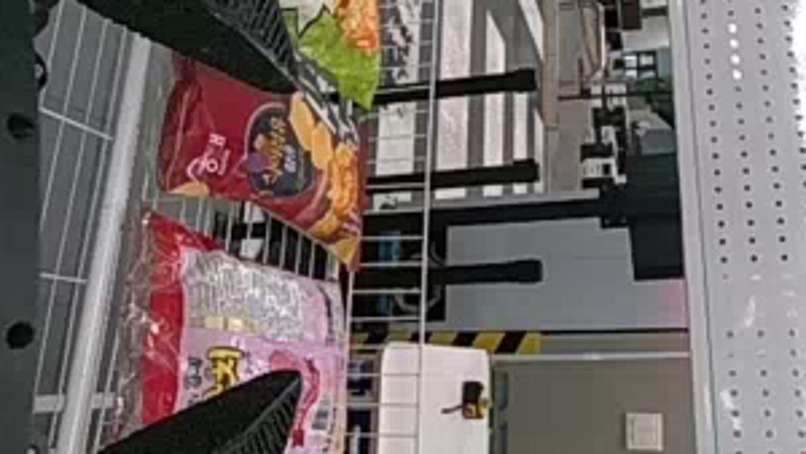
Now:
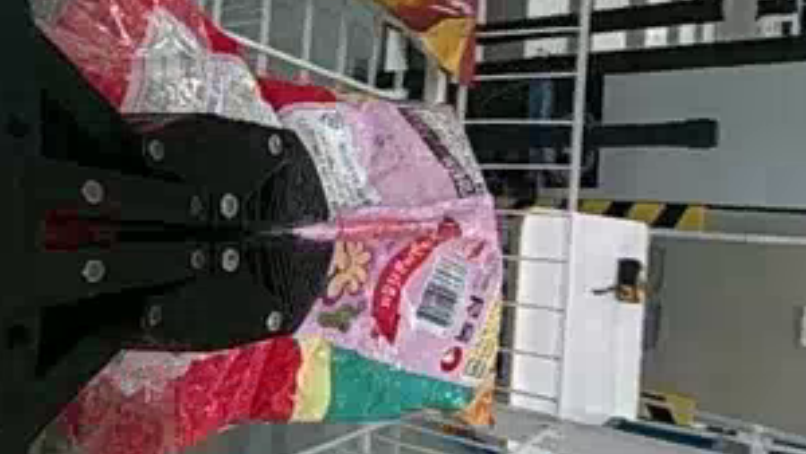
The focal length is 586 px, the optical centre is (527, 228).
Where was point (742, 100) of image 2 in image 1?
[559, 244]
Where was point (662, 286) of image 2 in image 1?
[506, 407]
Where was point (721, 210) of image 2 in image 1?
[552, 335]
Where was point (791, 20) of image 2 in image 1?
[610, 162]
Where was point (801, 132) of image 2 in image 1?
[610, 266]
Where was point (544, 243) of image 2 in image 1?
[400, 371]
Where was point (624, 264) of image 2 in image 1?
[468, 386]
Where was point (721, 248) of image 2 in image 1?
[554, 368]
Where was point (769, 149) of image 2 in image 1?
[586, 280]
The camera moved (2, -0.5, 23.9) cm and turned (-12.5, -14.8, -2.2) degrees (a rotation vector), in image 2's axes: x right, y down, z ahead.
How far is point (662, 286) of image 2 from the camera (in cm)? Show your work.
Same point in image 1: (506, 407)
Lens distortion: small
Without the rotation = (506, 407) rotated by (12.5, 14.8, 2.2) degrees = (653, 278)
Shift in x = 653 − 662 = -9 px, too small to triangulate
Estimated depth ≈ 194.1 cm
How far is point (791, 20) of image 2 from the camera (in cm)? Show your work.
Same point in image 1: (610, 162)
Lens distortion: small
Without the rotation = (610, 162) rotated by (12.5, 14.8, 2.2) degrees = (789, 23)
Shift in y = 23 − 20 = 3 px, too small to triangulate
Estimated depth ≈ 786.2 cm
